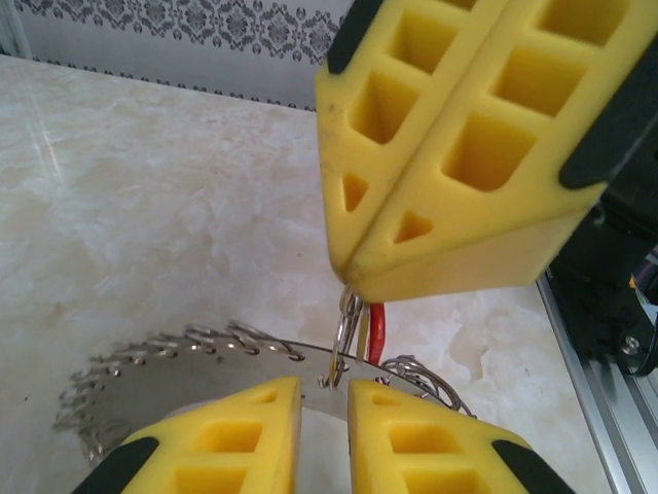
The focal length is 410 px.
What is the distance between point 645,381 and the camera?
291mm

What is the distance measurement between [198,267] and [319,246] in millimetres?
102

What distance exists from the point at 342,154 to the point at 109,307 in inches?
10.37

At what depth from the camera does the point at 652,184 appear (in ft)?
0.885

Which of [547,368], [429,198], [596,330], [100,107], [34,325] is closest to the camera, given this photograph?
[429,198]

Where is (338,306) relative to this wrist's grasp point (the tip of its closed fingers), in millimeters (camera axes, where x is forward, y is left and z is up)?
(213, -12, -8)

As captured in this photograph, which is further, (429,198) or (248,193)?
(248,193)

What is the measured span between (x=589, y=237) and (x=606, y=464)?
0.558ft

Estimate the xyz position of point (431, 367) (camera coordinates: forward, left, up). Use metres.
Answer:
(0.276, -0.075, -0.080)

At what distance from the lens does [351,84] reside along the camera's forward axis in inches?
2.76

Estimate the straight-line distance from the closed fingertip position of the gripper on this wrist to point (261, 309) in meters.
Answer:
0.206

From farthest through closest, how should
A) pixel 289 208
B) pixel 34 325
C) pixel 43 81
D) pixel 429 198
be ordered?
1. pixel 43 81
2. pixel 289 208
3. pixel 34 325
4. pixel 429 198

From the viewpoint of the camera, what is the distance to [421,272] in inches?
2.66

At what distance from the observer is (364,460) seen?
6.2 centimetres

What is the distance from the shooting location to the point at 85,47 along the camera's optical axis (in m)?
0.617

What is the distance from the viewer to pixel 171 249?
0.327 metres

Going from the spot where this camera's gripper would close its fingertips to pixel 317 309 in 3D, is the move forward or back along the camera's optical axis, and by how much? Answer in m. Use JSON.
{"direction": "forward", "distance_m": 0.208}

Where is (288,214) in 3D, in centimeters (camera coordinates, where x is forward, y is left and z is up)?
(38.0, 3.2, 3.4)

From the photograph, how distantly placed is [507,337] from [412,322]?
74 millimetres

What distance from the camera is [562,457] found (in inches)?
9.51

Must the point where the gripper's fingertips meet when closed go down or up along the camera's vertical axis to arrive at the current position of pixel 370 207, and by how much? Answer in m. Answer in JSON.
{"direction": "up", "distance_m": 0.041}

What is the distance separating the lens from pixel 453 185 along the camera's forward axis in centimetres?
6.1

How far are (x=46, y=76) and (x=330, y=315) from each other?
51.4cm

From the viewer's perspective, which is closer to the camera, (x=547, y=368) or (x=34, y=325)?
(x=34, y=325)

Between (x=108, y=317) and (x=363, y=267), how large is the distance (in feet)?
0.850

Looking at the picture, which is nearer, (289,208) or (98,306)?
(98,306)

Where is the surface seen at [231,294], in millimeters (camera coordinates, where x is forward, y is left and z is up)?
(301, 67, -33)
